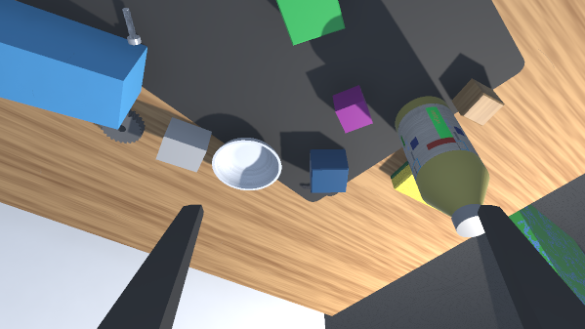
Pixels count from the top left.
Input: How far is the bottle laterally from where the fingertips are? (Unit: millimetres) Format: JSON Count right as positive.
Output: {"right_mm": 108}
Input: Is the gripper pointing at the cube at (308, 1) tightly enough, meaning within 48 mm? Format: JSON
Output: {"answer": true}
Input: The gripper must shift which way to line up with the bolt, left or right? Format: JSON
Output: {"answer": "left"}
